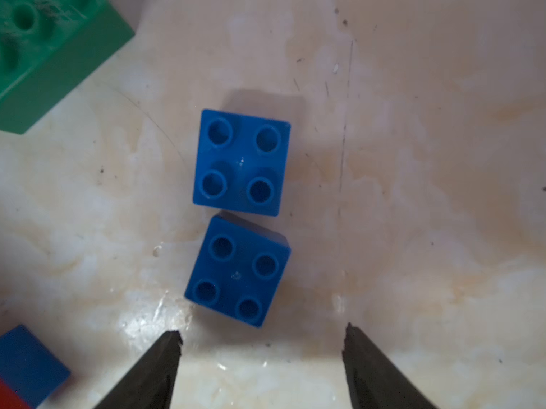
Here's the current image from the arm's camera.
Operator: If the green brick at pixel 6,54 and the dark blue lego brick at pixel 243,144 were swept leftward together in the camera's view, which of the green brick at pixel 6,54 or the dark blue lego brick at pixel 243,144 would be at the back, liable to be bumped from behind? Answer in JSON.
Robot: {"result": "the dark blue lego brick"}
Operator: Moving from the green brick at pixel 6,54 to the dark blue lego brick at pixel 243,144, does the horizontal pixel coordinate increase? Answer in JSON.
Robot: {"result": "yes"}
